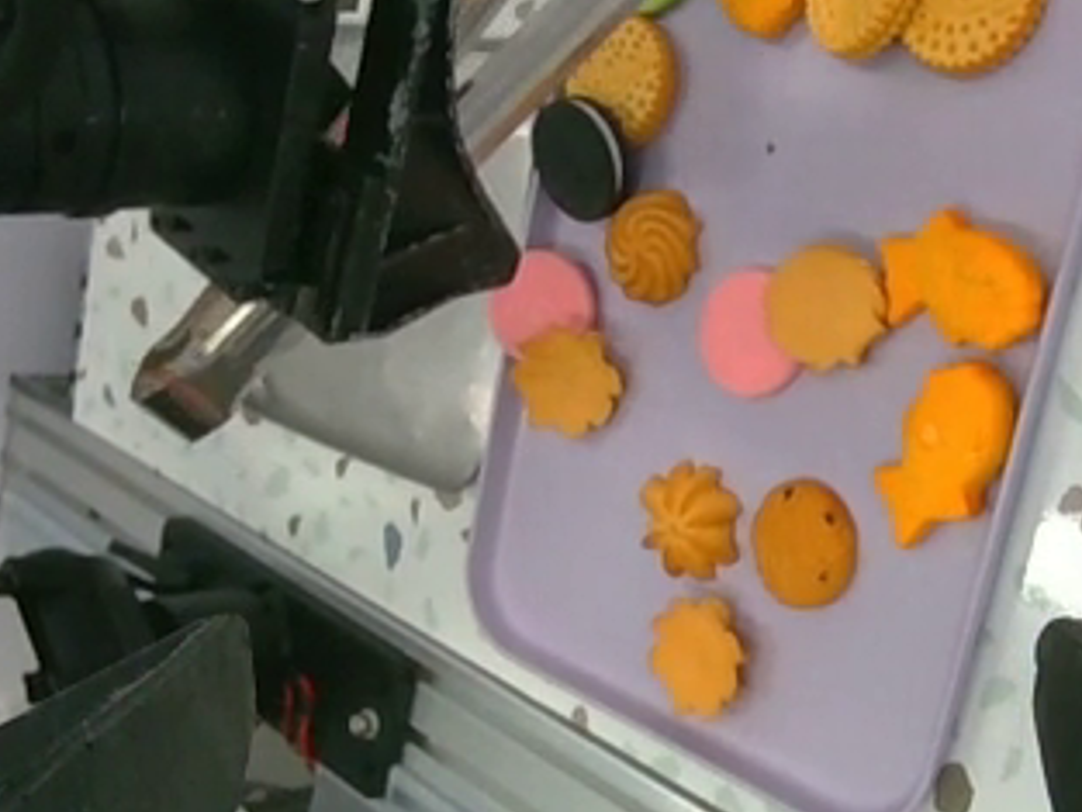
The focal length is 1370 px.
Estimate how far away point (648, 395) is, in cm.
50.7
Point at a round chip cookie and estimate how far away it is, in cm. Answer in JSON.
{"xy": [983, 8], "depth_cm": 40.3}
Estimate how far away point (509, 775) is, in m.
0.567
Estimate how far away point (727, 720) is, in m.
0.490
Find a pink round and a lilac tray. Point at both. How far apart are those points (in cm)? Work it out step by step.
Pink round: at (744, 361), depth ≈ 46.9 cm
Lilac tray: at (800, 146), depth ≈ 45.9 cm
Difference in the image plane ≈ 7.4 cm
Depth difference = 46.9 − 45.9 = 1.0 cm
Total distance = √(difference in the image plane² + depth difference²) = √(7.4² + 1.0²) = 7.5 cm
